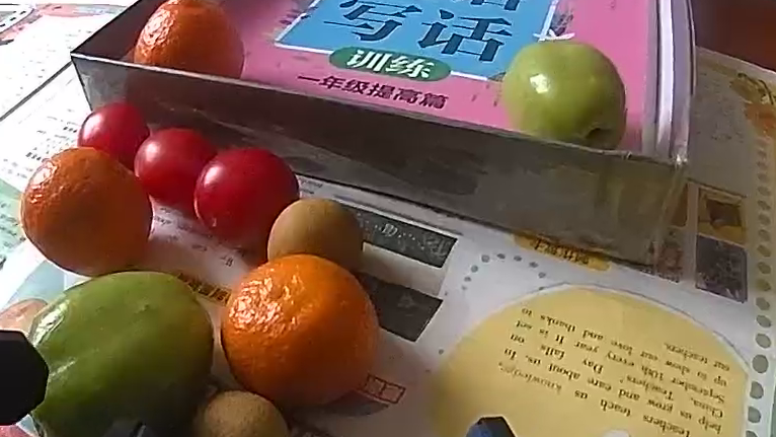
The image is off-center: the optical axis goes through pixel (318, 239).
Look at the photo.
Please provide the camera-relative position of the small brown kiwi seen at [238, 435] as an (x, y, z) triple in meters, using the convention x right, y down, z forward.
-0.017, 0.037, 0.133
